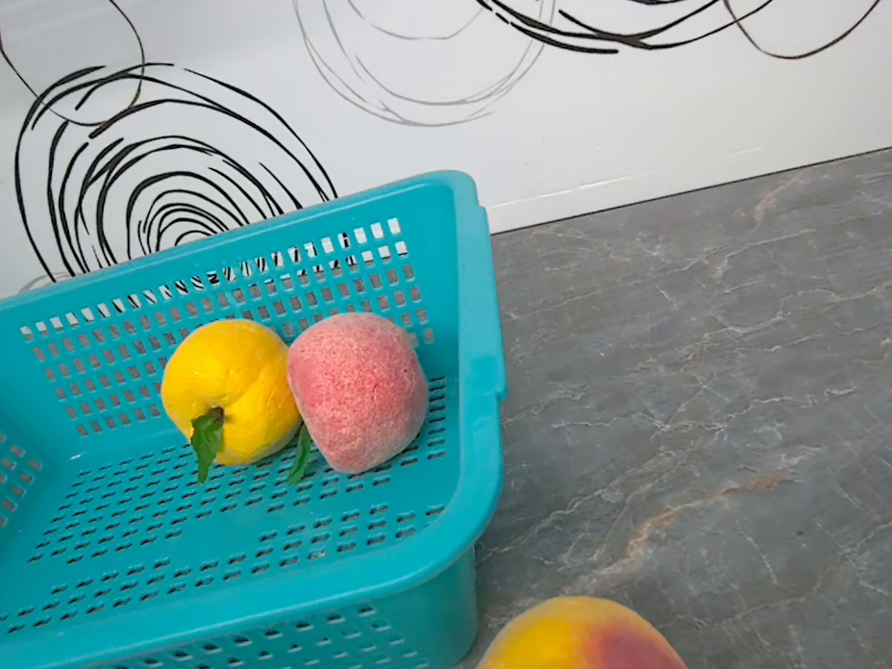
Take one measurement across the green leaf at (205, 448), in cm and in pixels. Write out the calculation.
Physical size ≈ 3.6 cm
Edge pixels: (204, 482), (208, 412)
Size in pixels = √((208 - 204)² + (482 - 412)²) = 70 px
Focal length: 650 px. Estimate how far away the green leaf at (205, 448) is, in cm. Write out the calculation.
Depth = focal length × physical size / size in pixels = 650 × 3.6 / 70 = 33.4 cm
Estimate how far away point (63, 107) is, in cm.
55.7
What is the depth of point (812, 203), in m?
0.445
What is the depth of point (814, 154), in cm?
52.0
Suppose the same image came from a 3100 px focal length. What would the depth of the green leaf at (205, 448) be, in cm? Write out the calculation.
Depth = focal length × physical size / size in pixels = 3100 × 3.6 / 70 = 159.4 cm
